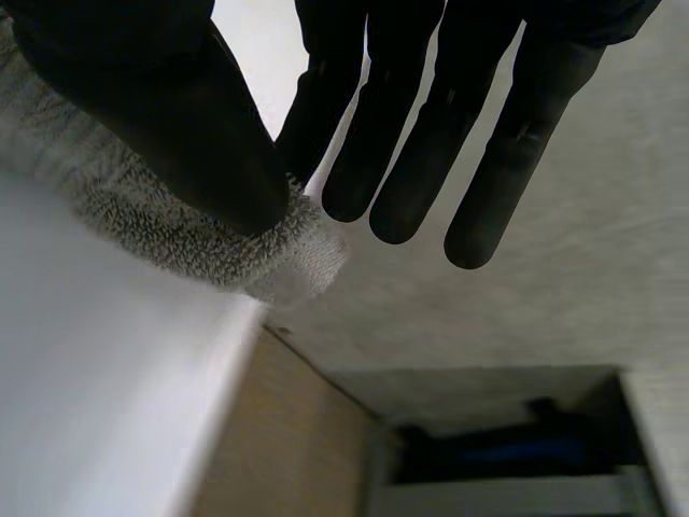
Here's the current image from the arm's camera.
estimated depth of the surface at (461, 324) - 41.8 inches
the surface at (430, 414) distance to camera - 54.7 inches
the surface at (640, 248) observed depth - 32.1 inches
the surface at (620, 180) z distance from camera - 28.8 inches
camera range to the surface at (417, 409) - 54.5 inches
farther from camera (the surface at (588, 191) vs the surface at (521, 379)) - the surface at (521, 379)
